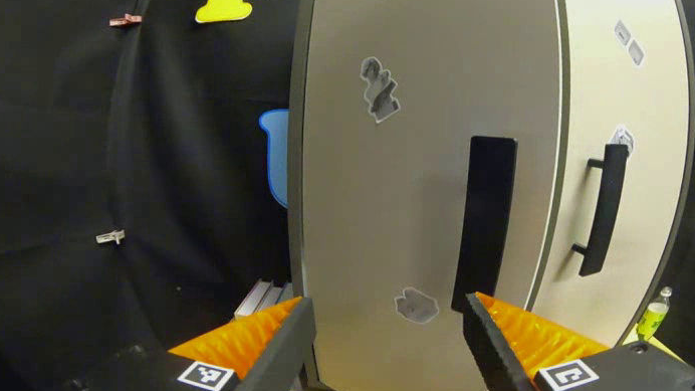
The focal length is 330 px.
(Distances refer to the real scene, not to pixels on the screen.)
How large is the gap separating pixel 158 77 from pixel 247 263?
69.0cm

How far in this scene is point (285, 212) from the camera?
0.933m

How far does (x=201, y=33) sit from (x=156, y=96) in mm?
254

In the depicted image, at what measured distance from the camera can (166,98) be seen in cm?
80.7

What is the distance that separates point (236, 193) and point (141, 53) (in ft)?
1.926

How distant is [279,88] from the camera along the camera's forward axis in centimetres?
85.1

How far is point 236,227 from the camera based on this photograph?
0.921m

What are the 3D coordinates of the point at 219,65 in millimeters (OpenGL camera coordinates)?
(-389, 409, -816)

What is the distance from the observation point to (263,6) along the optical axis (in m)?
0.787

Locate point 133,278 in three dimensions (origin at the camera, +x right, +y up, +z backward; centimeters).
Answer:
(-70.7, -33.7, -85.1)

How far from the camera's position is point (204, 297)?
942 millimetres

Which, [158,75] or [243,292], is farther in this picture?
[243,292]

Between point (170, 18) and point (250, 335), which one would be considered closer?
point (250, 335)

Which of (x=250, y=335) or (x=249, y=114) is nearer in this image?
(x=250, y=335)

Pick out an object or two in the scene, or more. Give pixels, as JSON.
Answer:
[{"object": "black handle", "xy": [486, 221]}]

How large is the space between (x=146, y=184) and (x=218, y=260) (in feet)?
1.119

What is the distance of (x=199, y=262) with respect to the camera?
3.021 feet

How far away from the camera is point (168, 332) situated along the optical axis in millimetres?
906
